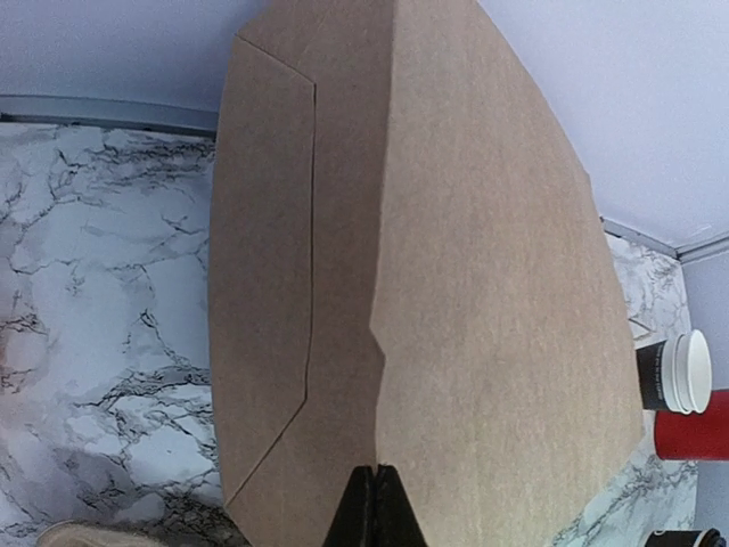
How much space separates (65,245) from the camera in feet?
0.708

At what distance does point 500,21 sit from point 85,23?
0.295m

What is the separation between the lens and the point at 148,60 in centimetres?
22.9

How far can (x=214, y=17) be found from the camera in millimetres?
204

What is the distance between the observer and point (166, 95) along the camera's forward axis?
0.878ft

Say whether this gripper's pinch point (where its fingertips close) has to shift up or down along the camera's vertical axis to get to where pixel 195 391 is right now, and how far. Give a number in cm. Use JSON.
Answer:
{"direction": "down", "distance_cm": 2.1}

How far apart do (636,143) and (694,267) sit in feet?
1.713

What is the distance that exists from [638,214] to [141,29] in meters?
0.656

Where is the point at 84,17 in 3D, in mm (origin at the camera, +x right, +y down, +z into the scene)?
(-202, -186, 175)

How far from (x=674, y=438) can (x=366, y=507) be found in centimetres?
58.5

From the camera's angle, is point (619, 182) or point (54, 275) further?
point (619, 182)

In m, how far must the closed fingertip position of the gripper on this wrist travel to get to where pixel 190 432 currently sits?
0.187

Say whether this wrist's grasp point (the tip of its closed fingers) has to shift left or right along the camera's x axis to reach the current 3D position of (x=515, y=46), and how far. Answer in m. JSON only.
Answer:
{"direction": "right", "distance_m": 0.105}

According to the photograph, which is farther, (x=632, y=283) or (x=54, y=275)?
(x=632, y=283)

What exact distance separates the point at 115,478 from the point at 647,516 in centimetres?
65.9

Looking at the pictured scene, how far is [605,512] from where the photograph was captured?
14.26 inches

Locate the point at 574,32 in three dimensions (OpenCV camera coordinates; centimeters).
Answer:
(14.7, -18.0, 21.2)

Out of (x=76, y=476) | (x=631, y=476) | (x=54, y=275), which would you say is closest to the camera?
(x=76, y=476)

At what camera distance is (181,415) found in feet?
0.741

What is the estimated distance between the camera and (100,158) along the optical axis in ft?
0.785

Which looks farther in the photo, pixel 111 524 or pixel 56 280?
pixel 56 280

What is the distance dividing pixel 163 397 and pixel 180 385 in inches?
0.58

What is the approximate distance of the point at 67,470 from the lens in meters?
0.181

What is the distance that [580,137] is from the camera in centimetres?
33.4

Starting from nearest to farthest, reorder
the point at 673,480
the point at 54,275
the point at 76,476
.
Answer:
the point at 76,476 < the point at 54,275 < the point at 673,480

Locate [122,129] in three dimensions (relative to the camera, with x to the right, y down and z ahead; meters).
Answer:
(-0.203, -0.124, 0.252)

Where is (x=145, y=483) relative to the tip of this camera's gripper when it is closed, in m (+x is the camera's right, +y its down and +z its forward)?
(-0.152, 0.082, 0.109)
